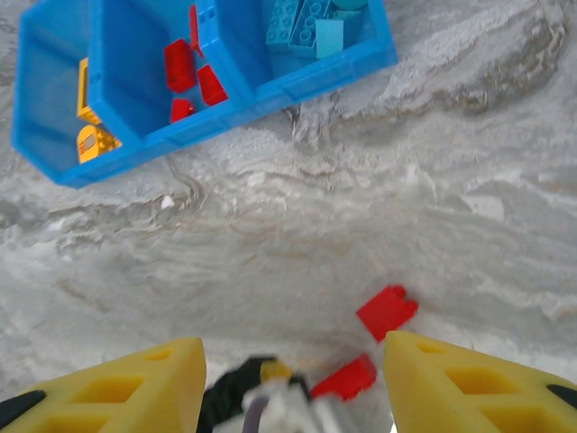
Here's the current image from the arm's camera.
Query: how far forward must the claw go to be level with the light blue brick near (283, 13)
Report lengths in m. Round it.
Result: ~0.40 m
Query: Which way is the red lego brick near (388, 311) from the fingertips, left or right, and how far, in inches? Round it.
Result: 3 in right
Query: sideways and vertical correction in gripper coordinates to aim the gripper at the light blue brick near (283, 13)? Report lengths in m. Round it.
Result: 0.01 m left, then 0.11 m up
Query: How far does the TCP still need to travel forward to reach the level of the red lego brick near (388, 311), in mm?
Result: ~160 mm
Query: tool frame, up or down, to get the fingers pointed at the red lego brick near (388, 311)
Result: Down
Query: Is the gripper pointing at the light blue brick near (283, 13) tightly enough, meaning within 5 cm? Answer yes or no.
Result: No
